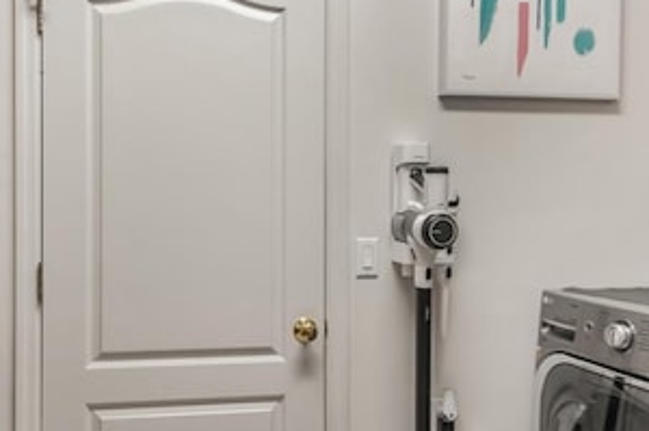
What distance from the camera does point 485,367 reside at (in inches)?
88.3

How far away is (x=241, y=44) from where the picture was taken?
6.74 feet

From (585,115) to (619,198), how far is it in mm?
281

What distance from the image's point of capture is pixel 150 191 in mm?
1982

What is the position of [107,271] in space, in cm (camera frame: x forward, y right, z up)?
(195, -61, -16)

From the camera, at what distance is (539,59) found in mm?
2262

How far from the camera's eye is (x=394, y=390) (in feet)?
7.09

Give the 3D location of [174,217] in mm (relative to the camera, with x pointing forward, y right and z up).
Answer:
(1998, -425, -7)

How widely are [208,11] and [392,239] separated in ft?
2.75

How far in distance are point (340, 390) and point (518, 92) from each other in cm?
104

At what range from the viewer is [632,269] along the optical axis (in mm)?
2374

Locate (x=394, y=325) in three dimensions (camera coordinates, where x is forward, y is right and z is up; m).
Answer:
(2.17, 0.20, -0.33)

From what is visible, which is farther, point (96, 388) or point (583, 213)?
point (583, 213)

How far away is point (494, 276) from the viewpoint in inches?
88.9

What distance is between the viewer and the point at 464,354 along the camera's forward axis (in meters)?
2.23

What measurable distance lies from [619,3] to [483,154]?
2.09 feet

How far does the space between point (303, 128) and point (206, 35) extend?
1.25ft

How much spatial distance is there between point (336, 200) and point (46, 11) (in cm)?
96

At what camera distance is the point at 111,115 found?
77.3 inches
